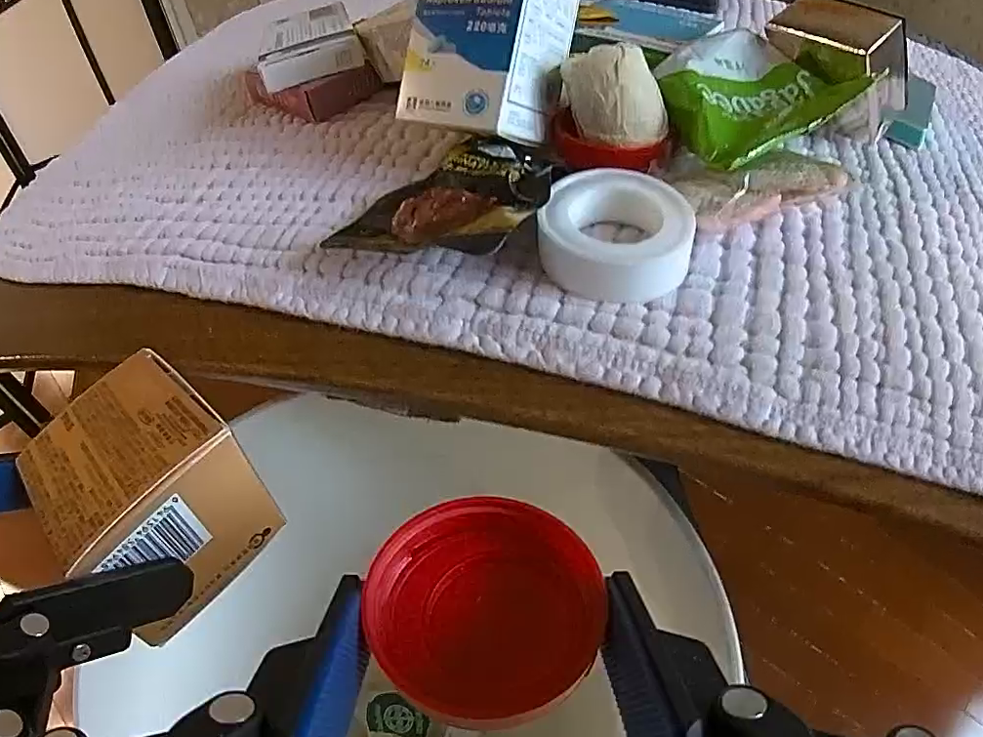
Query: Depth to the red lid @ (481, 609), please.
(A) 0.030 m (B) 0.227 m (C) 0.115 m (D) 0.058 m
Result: (C) 0.115 m
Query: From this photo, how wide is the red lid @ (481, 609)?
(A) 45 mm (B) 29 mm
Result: (A) 45 mm
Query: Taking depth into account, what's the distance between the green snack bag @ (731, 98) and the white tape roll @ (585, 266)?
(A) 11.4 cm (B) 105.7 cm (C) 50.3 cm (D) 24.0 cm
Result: (A) 11.4 cm
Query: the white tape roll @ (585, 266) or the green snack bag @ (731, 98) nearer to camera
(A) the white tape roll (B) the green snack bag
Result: (A) the white tape roll
